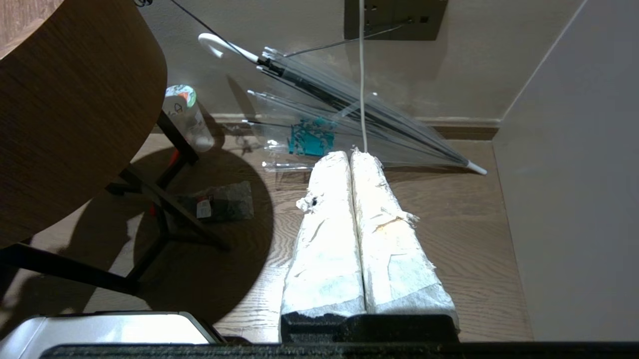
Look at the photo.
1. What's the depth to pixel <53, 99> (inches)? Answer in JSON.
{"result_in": 10.7}
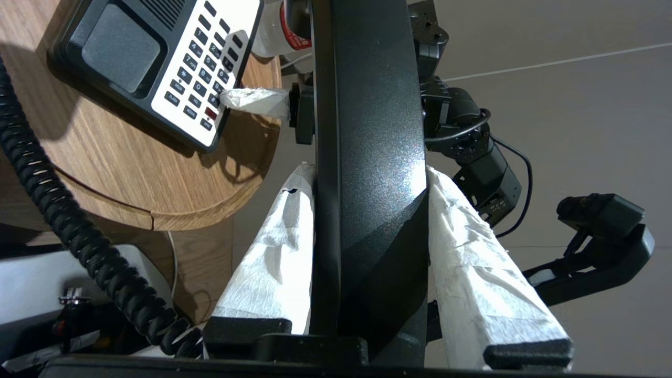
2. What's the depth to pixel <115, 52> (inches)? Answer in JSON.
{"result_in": 10.6}
